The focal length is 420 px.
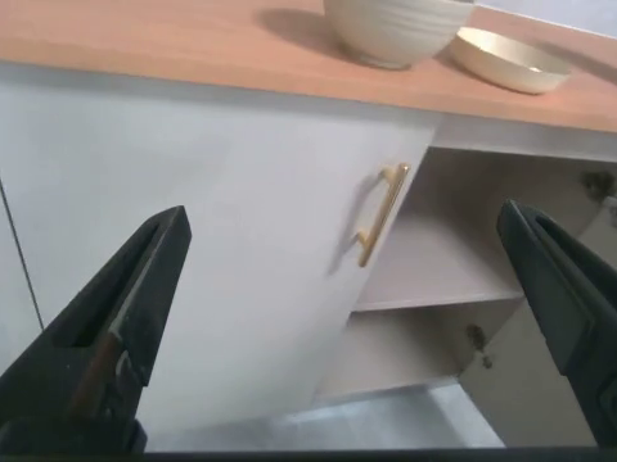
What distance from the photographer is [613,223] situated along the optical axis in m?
0.56

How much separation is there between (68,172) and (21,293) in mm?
161

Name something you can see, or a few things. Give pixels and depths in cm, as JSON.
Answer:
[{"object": "bowl", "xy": [393, 26], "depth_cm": 31.3}]

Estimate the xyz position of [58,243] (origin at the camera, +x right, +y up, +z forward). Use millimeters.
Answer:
(-222, -11, 371)

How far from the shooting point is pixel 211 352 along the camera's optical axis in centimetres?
56.0

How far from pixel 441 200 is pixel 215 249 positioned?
57.9cm

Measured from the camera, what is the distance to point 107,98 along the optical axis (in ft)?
0.94

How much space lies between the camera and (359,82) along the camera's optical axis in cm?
31.9

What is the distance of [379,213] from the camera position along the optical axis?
420 millimetres

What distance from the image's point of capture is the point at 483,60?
39.3cm

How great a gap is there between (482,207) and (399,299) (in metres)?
0.31

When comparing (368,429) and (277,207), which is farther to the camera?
(368,429)

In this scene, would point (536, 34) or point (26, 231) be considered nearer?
point (26, 231)

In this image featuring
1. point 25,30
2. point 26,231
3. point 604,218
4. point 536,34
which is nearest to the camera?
point 25,30

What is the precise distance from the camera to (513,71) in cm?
38.5

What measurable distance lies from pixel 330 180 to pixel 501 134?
17.9 centimetres

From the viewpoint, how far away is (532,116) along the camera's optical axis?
386mm

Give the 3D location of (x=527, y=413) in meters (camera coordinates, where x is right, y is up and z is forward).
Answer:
(0.381, -0.319, 0.716)
